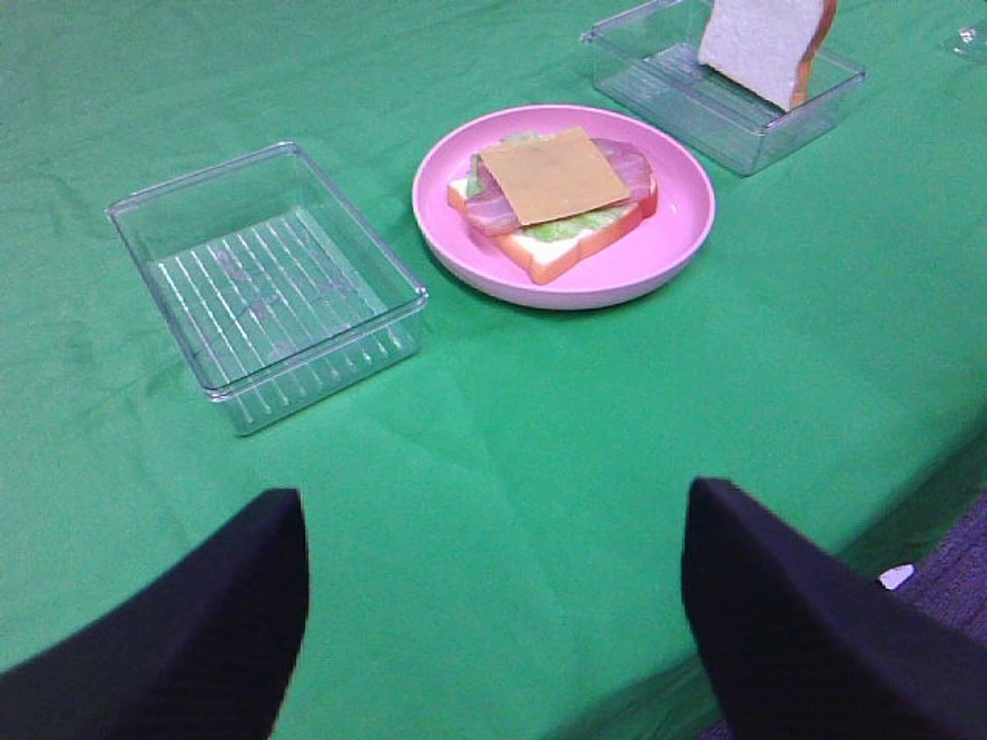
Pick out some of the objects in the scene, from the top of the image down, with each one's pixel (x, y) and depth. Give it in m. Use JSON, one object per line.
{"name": "clear plastic container", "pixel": [969, 42], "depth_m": 0.730}
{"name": "bread slice", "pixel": [768, 48], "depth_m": 0.639}
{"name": "clear plastic container", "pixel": [645, 56], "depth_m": 0.715}
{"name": "sandwich", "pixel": [549, 204], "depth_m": 0.521}
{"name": "bread slice", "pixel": [543, 261], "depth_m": 0.499}
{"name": "pink plate", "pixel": [633, 267], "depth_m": 0.521}
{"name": "clear plastic container", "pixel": [276, 293], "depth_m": 0.510}

